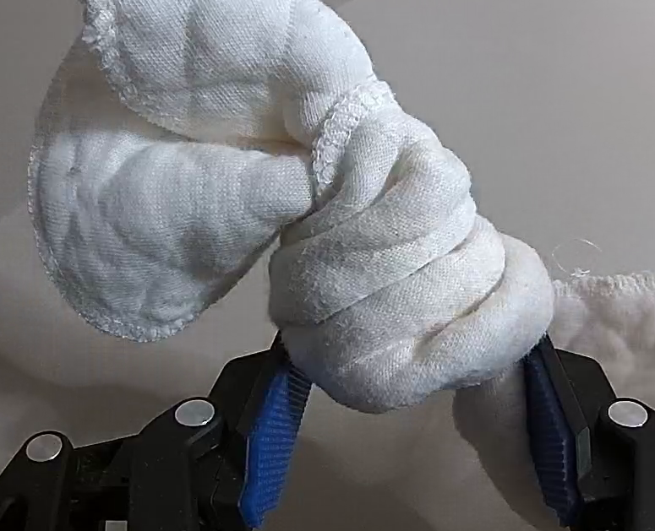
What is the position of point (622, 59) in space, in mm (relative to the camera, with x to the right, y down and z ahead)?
(193, -134, 285)

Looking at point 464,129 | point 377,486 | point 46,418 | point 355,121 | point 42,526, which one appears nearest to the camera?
point 42,526

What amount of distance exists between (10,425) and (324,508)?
155 millimetres

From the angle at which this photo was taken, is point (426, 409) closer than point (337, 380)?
No

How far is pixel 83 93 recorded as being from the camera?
0.294ft

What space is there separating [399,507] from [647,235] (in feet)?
0.58

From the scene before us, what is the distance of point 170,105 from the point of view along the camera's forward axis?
0.08 meters

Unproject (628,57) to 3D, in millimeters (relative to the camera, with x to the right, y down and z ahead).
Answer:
(199, -137, 286)

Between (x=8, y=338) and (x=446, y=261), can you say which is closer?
(x=446, y=261)

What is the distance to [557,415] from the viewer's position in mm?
78

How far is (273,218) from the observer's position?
3.37 inches

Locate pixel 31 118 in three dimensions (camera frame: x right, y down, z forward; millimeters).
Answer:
(-162, -71, 240)

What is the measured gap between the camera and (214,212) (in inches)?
3.40

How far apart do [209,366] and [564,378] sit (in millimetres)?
165

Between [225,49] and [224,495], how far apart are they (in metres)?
0.07

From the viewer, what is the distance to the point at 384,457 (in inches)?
7.74

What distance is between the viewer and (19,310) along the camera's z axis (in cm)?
23.9

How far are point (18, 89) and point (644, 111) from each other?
355mm

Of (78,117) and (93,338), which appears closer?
(78,117)

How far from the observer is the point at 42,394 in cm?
21.9

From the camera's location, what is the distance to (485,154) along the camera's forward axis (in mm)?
258

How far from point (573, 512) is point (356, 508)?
0.457 ft

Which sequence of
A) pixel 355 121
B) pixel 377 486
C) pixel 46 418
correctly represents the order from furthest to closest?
1. pixel 46 418
2. pixel 377 486
3. pixel 355 121
